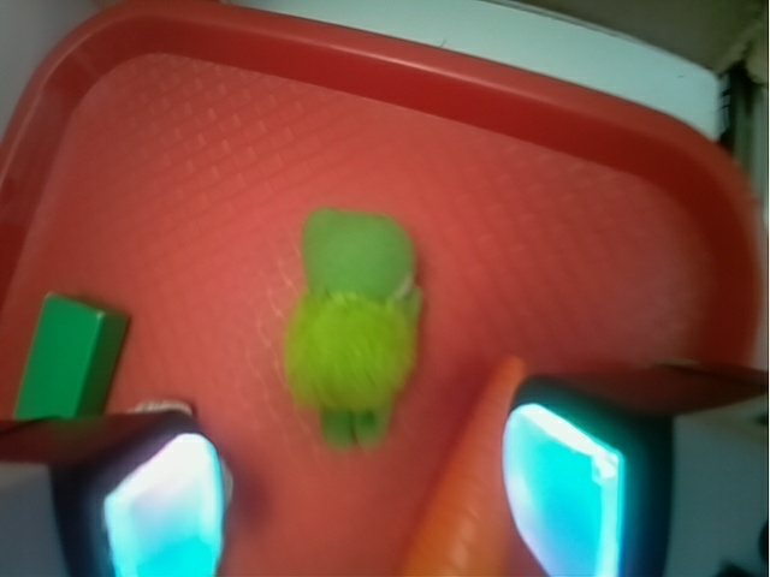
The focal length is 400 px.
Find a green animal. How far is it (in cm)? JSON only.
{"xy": [351, 337], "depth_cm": 11.4}
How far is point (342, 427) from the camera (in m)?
0.124
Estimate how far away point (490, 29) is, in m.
0.153
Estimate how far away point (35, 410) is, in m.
0.140
